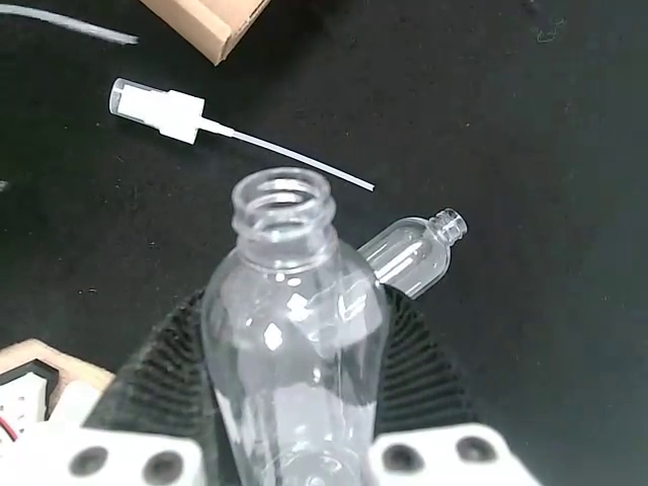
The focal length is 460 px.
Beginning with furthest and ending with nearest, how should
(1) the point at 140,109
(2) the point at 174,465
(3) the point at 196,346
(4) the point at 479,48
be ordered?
1. (4) the point at 479,48
2. (1) the point at 140,109
3. (3) the point at 196,346
4. (2) the point at 174,465

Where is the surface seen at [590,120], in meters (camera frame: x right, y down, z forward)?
(0.180, -0.078, 0.305)

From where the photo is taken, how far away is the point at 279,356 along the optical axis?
0.10 metres

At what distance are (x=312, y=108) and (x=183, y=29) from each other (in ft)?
0.25

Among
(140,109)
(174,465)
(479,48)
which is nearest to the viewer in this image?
(174,465)

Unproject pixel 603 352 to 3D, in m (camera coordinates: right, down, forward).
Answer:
(0.207, 0.083, 0.334)

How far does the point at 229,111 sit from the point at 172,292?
0.10 meters

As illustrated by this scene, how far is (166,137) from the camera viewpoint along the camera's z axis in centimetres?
23.9

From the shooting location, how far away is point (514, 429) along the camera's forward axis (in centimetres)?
32.3

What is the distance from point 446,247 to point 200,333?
0.19 m

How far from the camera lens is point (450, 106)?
0.912 feet

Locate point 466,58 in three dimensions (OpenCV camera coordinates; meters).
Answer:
(0.089, -0.108, 0.277)

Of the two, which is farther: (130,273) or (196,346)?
(130,273)

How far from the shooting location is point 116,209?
0.24 m

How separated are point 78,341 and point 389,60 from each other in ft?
0.75

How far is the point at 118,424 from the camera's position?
0.271ft

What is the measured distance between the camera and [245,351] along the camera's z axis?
0.10m

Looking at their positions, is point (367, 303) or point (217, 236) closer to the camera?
point (367, 303)

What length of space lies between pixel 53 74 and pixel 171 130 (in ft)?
0.20

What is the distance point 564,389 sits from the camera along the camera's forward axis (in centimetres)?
32.9

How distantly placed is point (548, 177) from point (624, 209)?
0.07 metres

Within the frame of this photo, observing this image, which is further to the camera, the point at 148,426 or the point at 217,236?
the point at 217,236

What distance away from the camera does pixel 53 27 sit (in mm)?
219
